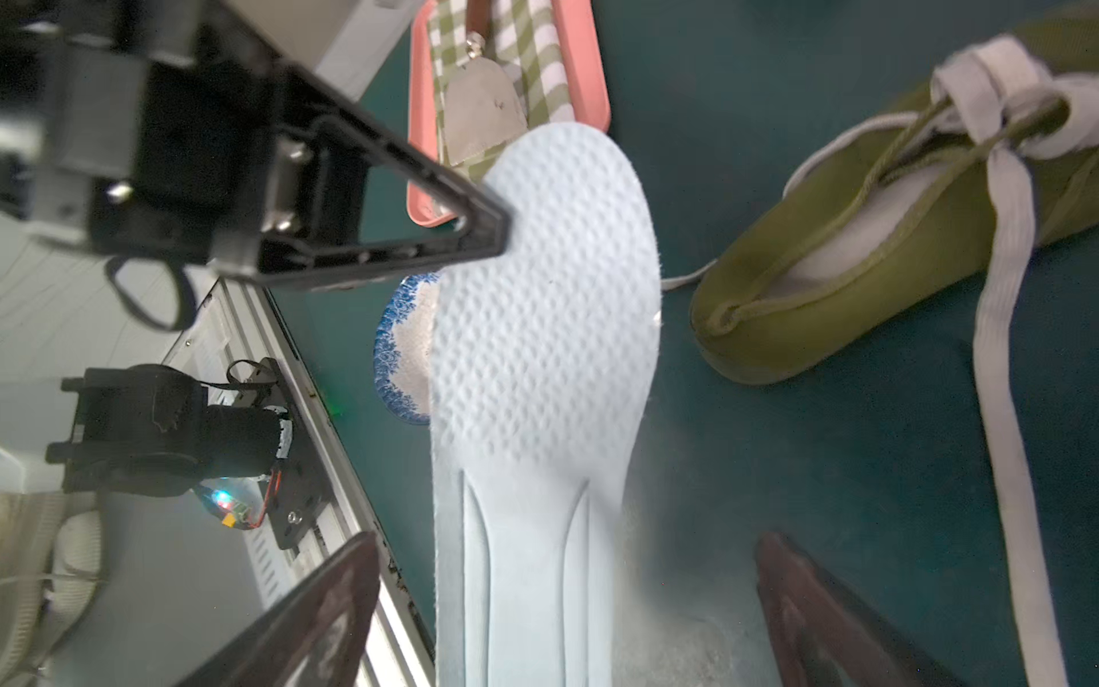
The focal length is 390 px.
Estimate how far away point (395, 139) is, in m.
0.124
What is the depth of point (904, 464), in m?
0.196
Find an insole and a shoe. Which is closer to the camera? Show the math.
Insole: at (547, 357), depth: about 13.7 cm
Shoe: at (862, 238), depth: about 18.7 cm
Compare the depths: 13.7 < 18.7
Closer: insole
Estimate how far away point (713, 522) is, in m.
0.225
